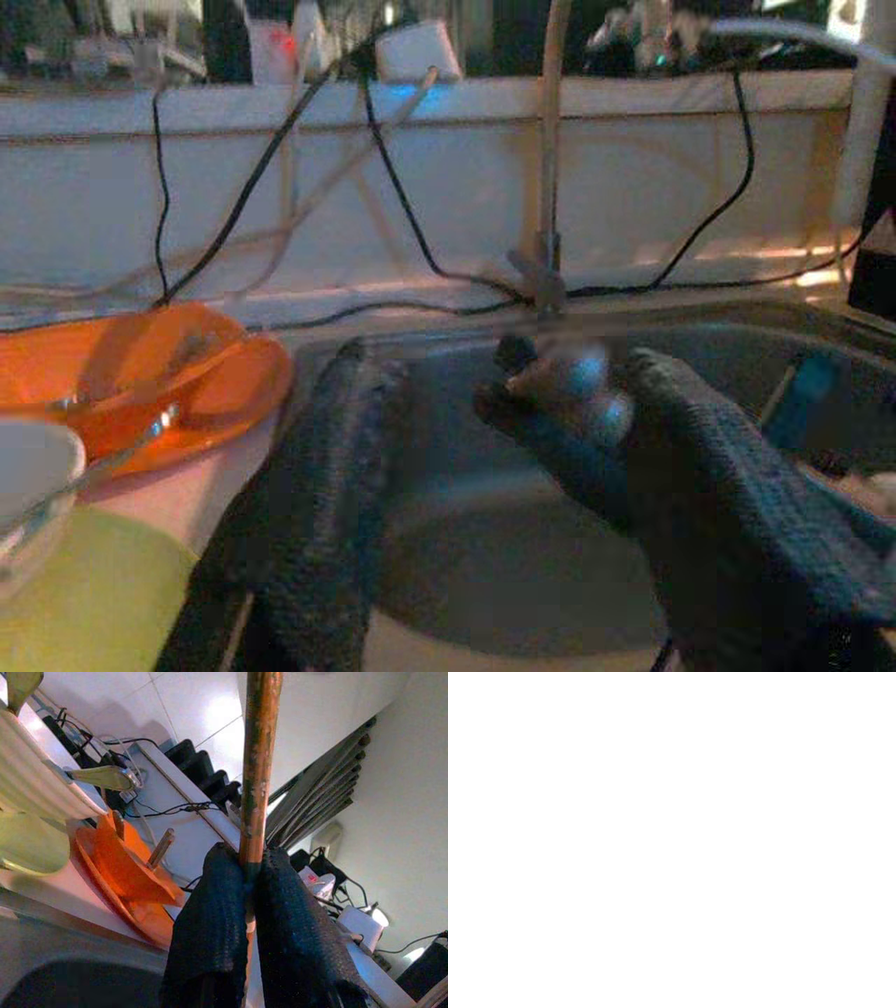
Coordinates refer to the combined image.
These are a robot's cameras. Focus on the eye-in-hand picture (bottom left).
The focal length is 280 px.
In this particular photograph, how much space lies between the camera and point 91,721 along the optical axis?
0.747m

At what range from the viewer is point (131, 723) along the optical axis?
81.6cm

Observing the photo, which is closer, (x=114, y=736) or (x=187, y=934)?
(x=187, y=934)

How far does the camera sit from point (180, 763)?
837 mm

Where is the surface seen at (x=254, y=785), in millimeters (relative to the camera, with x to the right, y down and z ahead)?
(8, -13, 73)

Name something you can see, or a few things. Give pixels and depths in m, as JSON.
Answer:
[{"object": "brown stick", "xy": [257, 756], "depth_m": 0.071}]

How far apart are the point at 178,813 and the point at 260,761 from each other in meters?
0.627

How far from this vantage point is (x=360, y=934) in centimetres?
44.3

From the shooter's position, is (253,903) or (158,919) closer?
(253,903)

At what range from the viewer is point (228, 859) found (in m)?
0.082

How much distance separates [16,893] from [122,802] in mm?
528

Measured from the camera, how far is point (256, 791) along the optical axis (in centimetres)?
7.4

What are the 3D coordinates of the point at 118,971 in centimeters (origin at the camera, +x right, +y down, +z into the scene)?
(-10.1, 12.7, 26.7)

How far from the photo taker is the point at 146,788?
76.7 cm

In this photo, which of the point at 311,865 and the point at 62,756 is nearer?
the point at 62,756

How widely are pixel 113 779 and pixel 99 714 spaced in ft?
2.273

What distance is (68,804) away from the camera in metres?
0.223
